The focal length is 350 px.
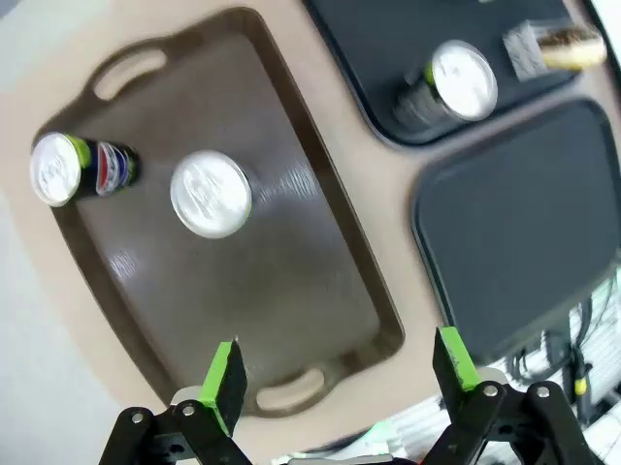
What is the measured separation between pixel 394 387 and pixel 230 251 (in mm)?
258

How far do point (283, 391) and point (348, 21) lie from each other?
1.345 ft

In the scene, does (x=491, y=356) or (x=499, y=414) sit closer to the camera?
(x=499, y=414)

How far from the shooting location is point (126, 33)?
0.29 meters

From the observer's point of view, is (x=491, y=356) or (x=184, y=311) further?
(x=491, y=356)

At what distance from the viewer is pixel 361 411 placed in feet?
1.33

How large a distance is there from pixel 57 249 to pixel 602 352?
42.87 inches

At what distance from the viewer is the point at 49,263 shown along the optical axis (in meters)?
0.34

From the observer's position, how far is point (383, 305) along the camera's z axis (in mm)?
365

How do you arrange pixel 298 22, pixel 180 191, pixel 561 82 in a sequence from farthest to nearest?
1. pixel 561 82
2. pixel 298 22
3. pixel 180 191

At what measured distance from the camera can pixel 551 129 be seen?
344 mm

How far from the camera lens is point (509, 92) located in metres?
0.33

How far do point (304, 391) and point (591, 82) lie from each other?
0.55m

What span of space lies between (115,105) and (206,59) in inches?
4.16

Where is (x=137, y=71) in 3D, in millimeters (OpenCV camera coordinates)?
(-177, -170, 302)

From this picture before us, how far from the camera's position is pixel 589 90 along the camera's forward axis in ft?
1.11

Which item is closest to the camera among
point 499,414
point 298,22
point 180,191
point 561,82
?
point 499,414

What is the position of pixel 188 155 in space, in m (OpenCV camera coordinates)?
(-0.119, -0.080, 0.325)

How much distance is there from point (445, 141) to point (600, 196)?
0.861 ft

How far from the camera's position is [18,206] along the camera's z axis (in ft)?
1.05

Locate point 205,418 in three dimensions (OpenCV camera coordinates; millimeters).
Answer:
(-33, 56, 96)

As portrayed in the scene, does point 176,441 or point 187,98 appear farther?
point 187,98

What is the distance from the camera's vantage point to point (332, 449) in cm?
54.2
